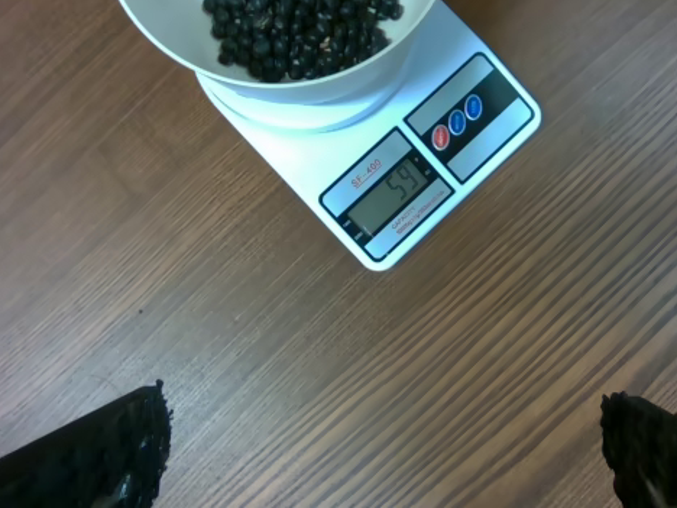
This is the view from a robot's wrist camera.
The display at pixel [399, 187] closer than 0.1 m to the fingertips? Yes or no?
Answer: no
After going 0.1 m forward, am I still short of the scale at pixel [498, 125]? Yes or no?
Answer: yes
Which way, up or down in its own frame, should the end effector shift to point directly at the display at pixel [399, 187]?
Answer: down
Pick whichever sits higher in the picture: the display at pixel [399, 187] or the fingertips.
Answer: the display at pixel [399, 187]
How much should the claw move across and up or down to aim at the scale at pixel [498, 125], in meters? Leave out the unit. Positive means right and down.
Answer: [0.063, -0.012]
